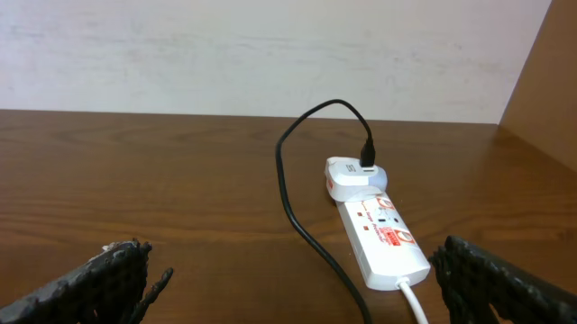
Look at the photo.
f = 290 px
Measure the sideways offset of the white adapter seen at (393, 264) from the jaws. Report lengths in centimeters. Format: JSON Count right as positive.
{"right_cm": 10.1}
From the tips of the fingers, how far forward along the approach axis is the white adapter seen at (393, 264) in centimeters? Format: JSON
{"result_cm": 13.9}
